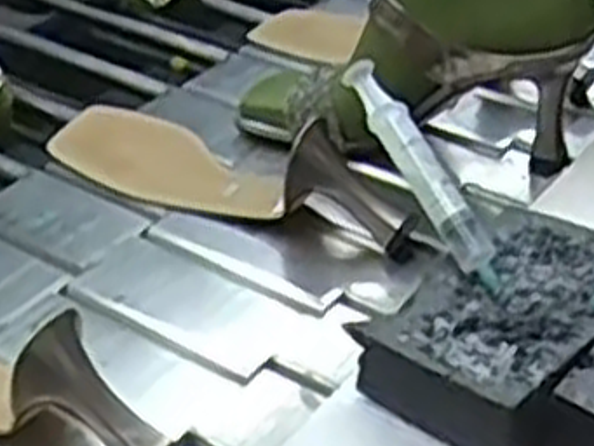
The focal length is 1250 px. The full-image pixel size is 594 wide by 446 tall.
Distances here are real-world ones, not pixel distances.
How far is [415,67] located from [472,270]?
240mm

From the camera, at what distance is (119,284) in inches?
26.53

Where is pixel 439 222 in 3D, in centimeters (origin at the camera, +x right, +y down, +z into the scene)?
(6.2, 0.0, 54.2)

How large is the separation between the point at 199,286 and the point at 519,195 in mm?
210

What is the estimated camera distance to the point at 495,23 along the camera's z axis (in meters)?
0.715

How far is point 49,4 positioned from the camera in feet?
3.248

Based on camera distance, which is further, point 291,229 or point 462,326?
point 291,229

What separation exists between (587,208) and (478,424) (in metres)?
0.203

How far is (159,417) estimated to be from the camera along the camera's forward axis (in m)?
0.592

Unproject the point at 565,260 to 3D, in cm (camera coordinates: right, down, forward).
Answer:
(11.9, 1.7, 54.9)

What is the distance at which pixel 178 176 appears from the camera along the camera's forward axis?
0.752 metres

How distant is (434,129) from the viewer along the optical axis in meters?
0.803

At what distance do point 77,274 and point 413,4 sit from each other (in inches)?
9.56

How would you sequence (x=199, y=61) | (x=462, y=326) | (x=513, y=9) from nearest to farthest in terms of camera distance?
(x=462, y=326)
(x=513, y=9)
(x=199, y=61)

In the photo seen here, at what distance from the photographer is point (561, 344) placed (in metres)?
0.493

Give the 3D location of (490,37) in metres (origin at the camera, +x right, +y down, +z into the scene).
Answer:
(0.111, -0.106, 0.718)

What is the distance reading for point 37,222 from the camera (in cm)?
72.5

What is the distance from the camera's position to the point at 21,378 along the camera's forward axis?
543mm

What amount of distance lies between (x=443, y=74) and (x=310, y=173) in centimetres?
10.9

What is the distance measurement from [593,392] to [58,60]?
0.566 meters

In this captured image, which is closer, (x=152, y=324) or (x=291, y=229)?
(x=152, y=324)

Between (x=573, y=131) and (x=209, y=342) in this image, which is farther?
(x=573, y=131)

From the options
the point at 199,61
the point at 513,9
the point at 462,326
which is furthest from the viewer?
the point at 199,61
